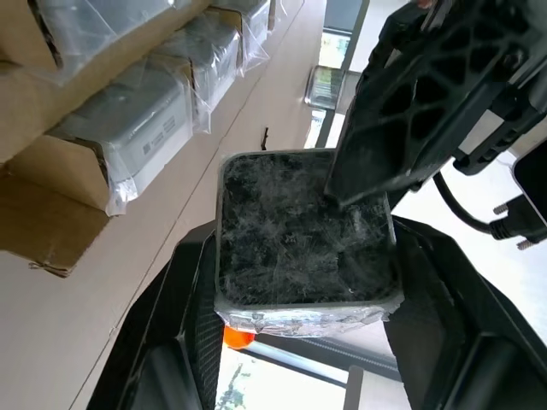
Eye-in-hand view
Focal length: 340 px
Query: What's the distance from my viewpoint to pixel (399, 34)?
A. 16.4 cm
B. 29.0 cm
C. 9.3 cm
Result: C
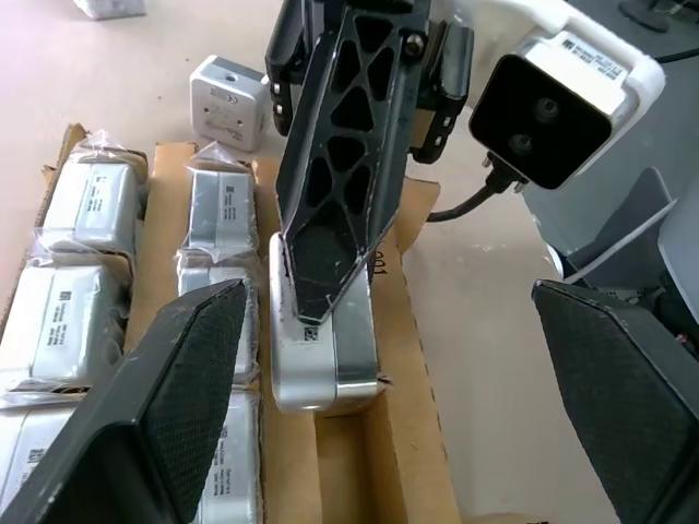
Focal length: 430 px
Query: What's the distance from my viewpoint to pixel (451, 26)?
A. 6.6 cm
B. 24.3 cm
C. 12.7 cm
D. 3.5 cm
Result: C
